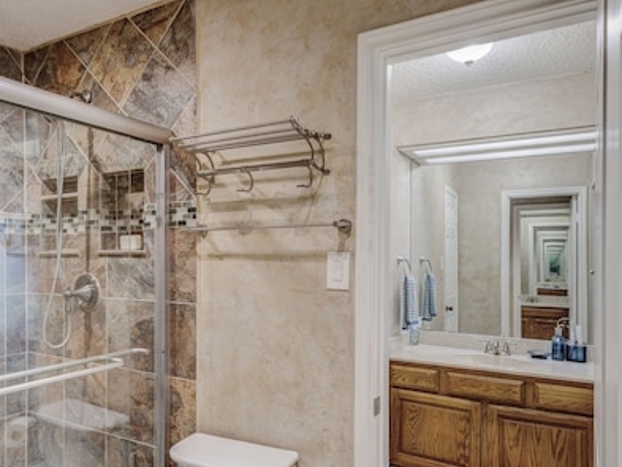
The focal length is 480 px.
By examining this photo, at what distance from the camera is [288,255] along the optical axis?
169cm

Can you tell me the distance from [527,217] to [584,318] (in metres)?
0.70

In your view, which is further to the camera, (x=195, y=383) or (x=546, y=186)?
(x=546, y=186)

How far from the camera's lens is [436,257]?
11.2ft

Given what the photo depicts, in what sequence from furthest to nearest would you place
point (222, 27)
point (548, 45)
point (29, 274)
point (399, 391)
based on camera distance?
1. point (399, 391)
2. point (548, 45)
3. point (222, 27)
4. point (29, 274)

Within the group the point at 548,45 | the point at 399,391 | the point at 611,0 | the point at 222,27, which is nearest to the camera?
the point at 611,0

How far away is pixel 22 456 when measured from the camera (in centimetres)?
148

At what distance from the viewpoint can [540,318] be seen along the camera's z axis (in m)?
3.13

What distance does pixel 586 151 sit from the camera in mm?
3043

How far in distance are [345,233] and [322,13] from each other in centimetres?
76

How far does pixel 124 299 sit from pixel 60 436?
0.51m

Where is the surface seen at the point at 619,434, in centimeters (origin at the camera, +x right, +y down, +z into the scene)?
(39, 25, 63)

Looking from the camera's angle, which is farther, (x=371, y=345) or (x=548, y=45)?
(x=548, y=45)

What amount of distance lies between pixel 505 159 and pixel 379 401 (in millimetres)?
2241

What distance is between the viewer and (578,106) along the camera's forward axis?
2829 mm

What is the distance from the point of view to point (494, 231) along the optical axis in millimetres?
3316

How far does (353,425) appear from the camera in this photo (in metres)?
1.55

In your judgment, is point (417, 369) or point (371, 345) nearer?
point (371, 345)

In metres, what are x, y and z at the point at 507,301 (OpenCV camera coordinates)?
(1.27, 0.45, 3.22)

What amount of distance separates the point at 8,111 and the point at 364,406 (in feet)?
4.75

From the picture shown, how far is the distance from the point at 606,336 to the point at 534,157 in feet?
8.55

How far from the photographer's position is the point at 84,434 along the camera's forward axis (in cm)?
167

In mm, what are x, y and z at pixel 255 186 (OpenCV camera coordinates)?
(-208, -173, 1754)
